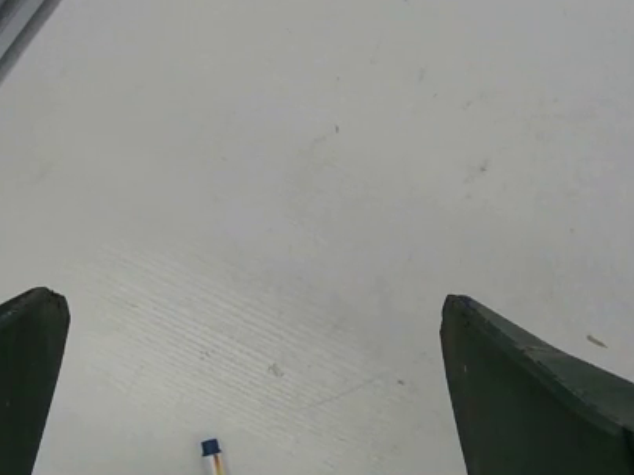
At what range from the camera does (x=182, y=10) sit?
439 millimetres

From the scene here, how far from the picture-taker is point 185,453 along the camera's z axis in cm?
36.5

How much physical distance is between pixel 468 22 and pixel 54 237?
307 millimetres

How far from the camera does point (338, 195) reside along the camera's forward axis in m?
0.421

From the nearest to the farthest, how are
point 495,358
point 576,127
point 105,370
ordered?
1. point 495,358
2. point 105,370
3. point 576,127

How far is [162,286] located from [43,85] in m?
0.149

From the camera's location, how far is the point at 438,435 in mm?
390

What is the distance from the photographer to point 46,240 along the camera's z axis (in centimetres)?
38.4

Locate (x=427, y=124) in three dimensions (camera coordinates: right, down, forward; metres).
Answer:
(0.071, -0.073, 0.443)

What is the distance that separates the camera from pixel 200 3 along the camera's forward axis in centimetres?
44.3

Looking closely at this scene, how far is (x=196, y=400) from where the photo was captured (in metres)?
0.374

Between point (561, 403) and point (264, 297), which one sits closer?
point (561, 403)

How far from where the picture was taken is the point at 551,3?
485 mm

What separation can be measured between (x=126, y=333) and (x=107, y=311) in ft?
0.055

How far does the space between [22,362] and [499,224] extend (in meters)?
0.353

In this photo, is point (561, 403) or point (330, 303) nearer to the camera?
point (561, 403)

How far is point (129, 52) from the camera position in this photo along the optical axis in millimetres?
425

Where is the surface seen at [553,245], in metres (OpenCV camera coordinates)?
(0.146, 0.005, 0.433)

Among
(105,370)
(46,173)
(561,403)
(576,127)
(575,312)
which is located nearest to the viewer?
(561,403)

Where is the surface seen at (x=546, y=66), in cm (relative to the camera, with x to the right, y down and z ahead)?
(15.5, -11.6, 46.9)

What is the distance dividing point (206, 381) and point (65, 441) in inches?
3.21

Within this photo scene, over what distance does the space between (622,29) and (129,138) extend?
34.9cm

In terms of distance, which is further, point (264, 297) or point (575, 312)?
point (575, 312)
